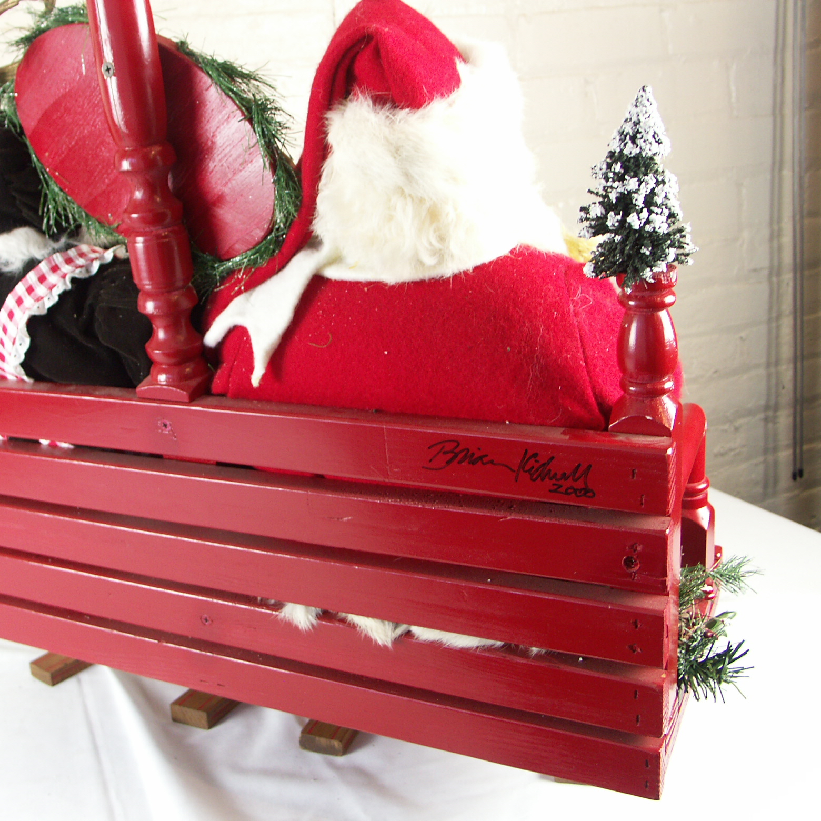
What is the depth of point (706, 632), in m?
0.649
